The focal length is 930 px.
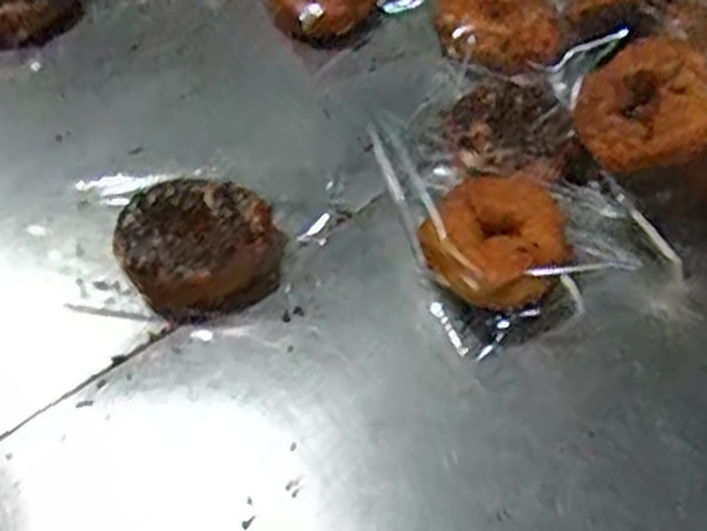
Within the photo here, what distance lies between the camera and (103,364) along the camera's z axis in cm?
57.0

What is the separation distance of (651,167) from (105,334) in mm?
360

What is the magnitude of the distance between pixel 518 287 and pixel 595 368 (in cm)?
6.5

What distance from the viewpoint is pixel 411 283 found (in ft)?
1.914

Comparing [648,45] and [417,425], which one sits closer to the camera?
[417,425]

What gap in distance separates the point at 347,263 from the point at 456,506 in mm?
178

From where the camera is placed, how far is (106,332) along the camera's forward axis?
0.581 m

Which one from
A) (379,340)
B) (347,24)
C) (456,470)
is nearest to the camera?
(456,470)

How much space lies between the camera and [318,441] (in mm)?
526

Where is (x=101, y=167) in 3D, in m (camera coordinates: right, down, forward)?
(-0.176, -0.068, 0.649)

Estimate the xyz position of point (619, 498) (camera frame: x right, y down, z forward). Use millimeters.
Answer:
(144, 126, 503)

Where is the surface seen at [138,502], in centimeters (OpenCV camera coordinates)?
(-11.8, 13.0, 50.8)

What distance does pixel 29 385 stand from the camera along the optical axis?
1.847ft

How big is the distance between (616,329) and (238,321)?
0.765ft

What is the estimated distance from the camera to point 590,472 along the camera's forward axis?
0.512m

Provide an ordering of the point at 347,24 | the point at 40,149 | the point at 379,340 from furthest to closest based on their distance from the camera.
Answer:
1. the point at 347,24
2. the point at 40,149
3. the point at 379,340

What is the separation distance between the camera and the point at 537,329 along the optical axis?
55.4 centimetres

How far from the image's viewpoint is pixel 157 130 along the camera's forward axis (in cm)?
67.8

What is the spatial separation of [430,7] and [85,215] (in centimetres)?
31.4

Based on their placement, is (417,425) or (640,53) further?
(640,53)

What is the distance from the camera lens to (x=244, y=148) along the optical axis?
668 millimetres

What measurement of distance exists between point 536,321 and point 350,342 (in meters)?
0.113

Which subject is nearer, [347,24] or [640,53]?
[640,53]
